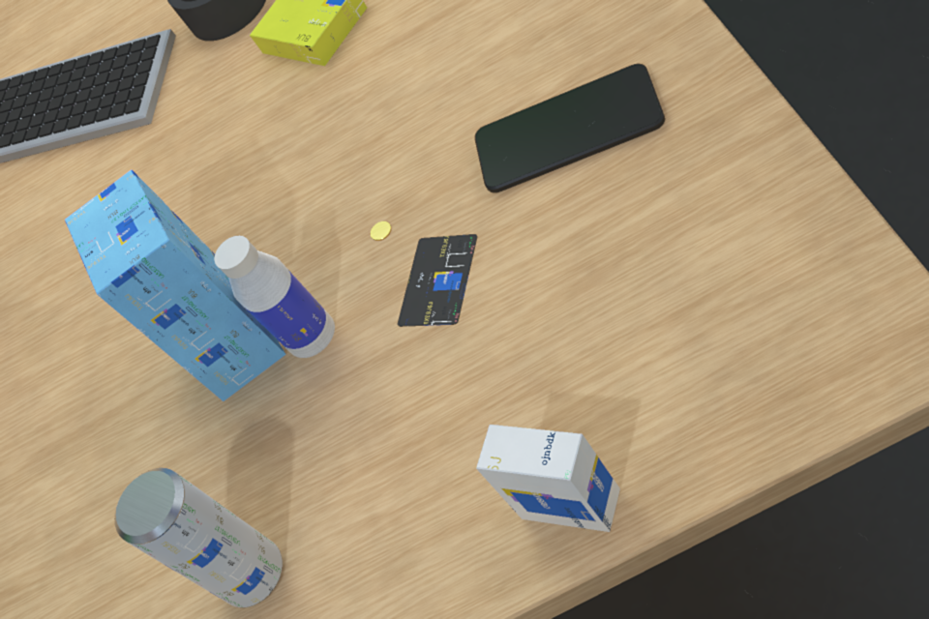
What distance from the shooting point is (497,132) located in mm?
972

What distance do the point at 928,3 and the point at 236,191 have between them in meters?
1.416

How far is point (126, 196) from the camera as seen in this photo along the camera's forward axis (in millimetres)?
860

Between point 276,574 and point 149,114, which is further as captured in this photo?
point 149,114

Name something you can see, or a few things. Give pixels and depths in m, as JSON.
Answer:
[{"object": "box", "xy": [169, 286], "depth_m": 0.841}, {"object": "can", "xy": [197, 538], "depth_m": 0.745}]

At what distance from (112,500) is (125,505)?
203 millimetres

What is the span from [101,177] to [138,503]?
0.535 m

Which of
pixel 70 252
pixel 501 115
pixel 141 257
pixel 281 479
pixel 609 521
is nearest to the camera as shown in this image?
pixel 609 521

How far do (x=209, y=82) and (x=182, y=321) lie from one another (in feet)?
1.341

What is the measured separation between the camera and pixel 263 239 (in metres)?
1.028

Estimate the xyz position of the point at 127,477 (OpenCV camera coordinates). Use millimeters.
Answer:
(-278, 138, 939)

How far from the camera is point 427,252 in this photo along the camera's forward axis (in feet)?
3.086

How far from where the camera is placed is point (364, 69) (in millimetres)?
1102

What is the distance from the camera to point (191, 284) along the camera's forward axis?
0.849m

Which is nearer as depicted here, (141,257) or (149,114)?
(141,257)

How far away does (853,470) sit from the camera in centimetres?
158.6

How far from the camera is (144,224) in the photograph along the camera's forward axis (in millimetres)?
834

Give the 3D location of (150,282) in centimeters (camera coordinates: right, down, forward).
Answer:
(-22.9, -1.9, 83.0)
